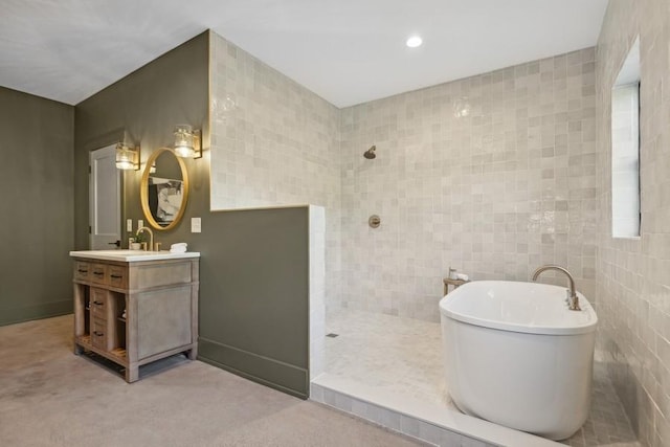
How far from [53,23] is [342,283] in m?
3.74

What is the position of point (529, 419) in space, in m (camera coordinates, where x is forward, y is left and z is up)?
(1.51, -0.95, -0.95)

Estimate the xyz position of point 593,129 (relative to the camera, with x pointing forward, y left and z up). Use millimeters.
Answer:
(2746, -2279, 832)

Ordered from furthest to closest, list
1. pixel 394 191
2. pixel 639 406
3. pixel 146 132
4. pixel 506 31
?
pixel 394 191 > pixel 146 132 > pixel 506 31 > pixel 639 406

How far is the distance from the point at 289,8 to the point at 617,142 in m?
2.53

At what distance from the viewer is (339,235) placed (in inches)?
164

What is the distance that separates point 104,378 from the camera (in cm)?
226

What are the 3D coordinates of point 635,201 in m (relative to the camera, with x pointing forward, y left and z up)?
(2.08, -2.02, 0.15)

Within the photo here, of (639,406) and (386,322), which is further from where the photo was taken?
(386,322)

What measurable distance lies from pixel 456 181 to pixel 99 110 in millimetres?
4247

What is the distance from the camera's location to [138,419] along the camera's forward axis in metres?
1.78

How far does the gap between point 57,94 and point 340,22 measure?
368 cm

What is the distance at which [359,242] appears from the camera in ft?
13.3

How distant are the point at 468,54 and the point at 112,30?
3105 millimetres

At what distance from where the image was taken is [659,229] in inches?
53.3

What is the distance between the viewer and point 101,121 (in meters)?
3.70

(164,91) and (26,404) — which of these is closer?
(26,404)

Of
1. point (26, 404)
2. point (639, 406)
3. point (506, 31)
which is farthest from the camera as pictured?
point (506, 31)

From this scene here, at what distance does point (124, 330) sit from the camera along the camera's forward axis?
248 cm

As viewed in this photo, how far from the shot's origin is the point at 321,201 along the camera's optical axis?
3.87 m

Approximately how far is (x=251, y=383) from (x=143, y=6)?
9.42 ft

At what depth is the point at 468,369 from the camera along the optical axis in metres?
1.64

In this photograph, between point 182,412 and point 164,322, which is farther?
point 164,322
